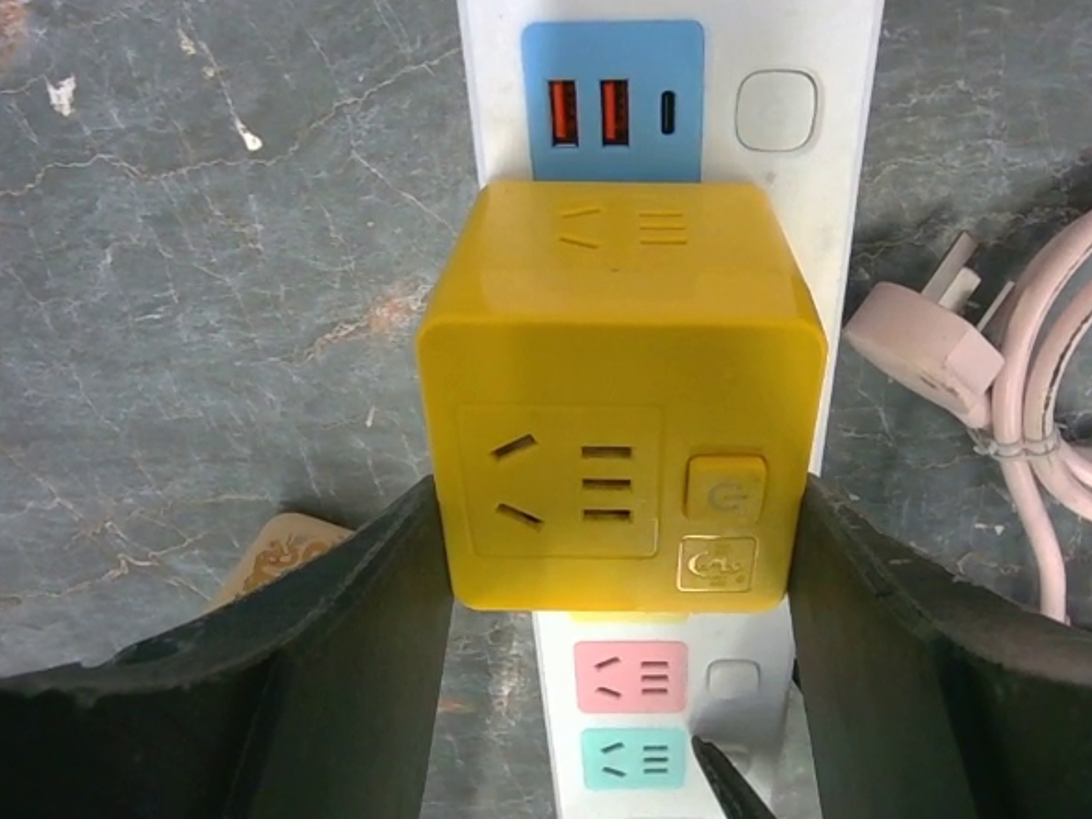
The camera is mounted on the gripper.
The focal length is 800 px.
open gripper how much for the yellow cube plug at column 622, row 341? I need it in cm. 5.8 cm
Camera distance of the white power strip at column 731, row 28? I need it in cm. 14.2 cm
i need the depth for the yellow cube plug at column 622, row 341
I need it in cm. 11.3 cm
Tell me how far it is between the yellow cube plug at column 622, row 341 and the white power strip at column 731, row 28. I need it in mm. 67 mm
